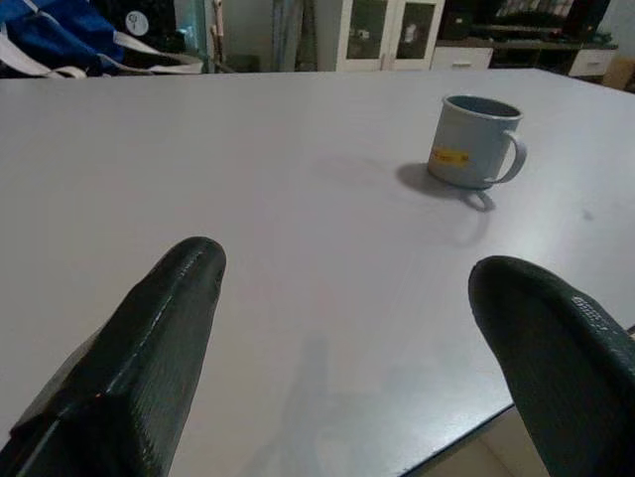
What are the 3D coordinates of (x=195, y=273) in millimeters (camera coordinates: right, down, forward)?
(-26, 7, 84)

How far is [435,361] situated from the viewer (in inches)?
9.23

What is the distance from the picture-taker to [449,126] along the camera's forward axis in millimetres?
416

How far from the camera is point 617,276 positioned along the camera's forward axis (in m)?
0.325

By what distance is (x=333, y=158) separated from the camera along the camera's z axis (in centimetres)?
46.6

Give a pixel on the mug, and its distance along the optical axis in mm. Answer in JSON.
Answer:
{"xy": [474, 142], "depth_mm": 404}

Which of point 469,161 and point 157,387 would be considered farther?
point 469,161

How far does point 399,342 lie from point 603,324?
0.597ft

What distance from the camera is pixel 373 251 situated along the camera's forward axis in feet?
1.047

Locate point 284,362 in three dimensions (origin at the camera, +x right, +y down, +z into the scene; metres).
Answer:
(-0.020, 0.068, 0.223)

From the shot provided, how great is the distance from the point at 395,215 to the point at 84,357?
1.087 ft

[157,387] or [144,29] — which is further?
[144,29]

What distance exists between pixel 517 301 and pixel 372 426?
13.7 cm

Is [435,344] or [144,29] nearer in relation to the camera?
[435,344]

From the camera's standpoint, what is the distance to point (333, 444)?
0.187 metres

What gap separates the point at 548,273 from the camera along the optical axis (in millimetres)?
83

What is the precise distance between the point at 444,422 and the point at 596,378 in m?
0.157

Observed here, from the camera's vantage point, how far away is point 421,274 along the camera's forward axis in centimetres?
30.2
